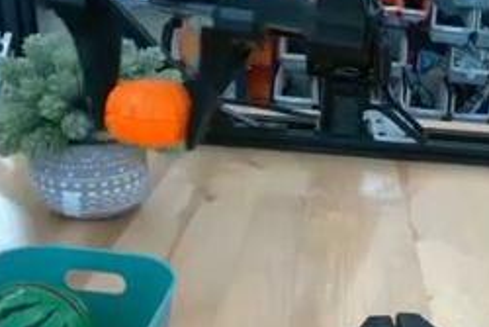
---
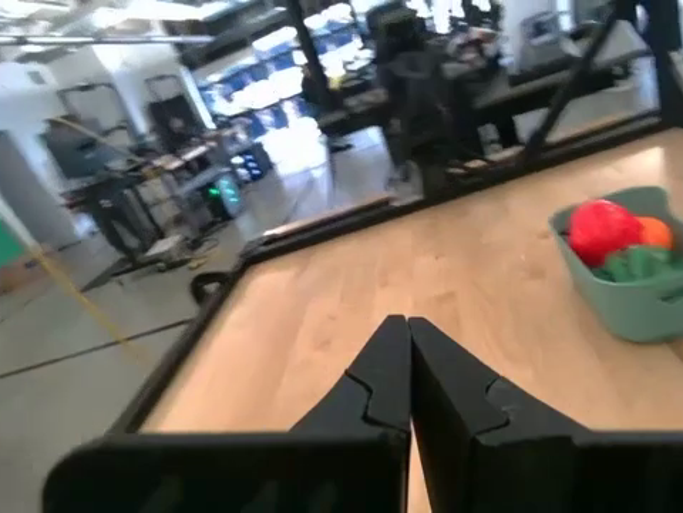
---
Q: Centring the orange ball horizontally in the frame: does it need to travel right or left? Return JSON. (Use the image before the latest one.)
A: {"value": "right"}
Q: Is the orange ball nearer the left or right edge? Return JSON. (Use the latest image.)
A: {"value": "right"}
